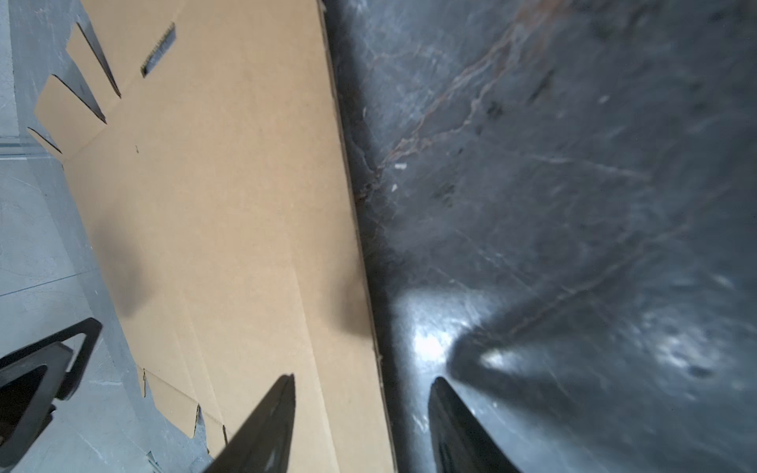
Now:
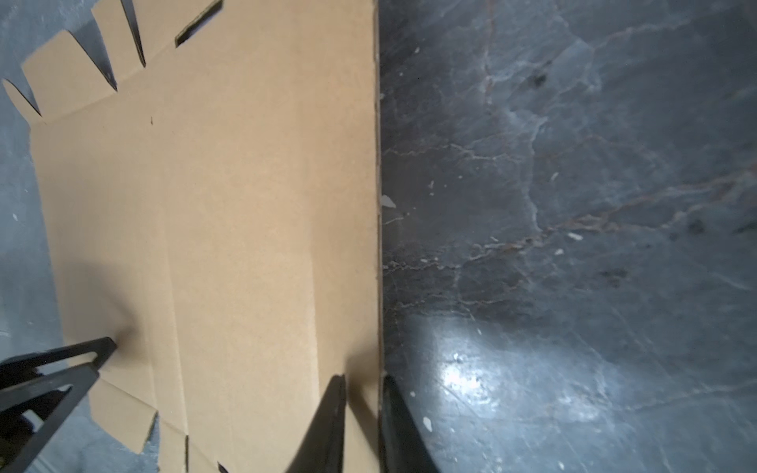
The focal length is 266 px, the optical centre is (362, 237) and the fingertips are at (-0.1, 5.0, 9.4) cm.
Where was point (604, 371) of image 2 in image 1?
[472, 301]
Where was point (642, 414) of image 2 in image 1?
[521, 337]
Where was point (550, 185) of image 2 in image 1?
[364, 123]
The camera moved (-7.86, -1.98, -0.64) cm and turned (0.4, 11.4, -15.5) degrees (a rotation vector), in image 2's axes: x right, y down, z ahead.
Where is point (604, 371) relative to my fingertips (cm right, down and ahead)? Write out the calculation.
In image 1: (472, 301)
Lens distortion: small
Corrected for the turn = (472, 301) rotated by (-0.4, -11.4, 15.5) degrees = (395, 318)
Parallax in x = 395 − 604 = -209 px
Pixels from centre = 395 − 362 = 33 px
Depth = (focal length × move right − pixels from centre × move ahead) / parallax = (266 × (-7.86) − 33 × (-0.64)) / (-209) = (-2090.76 − (-21.12)) / (-209) = -2069.64 / (-209) = 9.9 cm
Right of the camera ≈ 9.1 cm
Down from the camera ≈ 4.7 cm
From the fingertips = (right, down, depth) − fingertips = (9.1, 4.7, 9.9) − (-0.1, 5.0, 9.4) = (9.2, -0.3, 0.5) cm
Between the fingers? no
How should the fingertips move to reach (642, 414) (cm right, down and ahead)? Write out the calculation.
In image 1: (521, 337)
Lens distortion: small
Corrected for the turn = (521, 337) rotated by (-0.4, -11.4, 15.5) degrees = (428, 360)
Parallax in x = 428 − 642 = -214 px
Pixels from centre = 428 − 362 = 66 px
Depth = (focal length × move right − pixels from centre × move ahead) / parallax = (266 × (-7.86) − 66 × (-0.64)) / (-214) = (-2090.76 − (-42.24)) / (-214) = -2048.52 / (-214) = 9.6 cm
Right of the camera ≈ 10.2 cm
Down from the camera ≈ 6.0 cm
From the fingertips = (right, down, depth) − fingertips = (10.2, 6.0, 9.6) − (-0.1, 5.0, 9.4) = (10.3, 1.0, 0.2) cm
Between the fingers? no
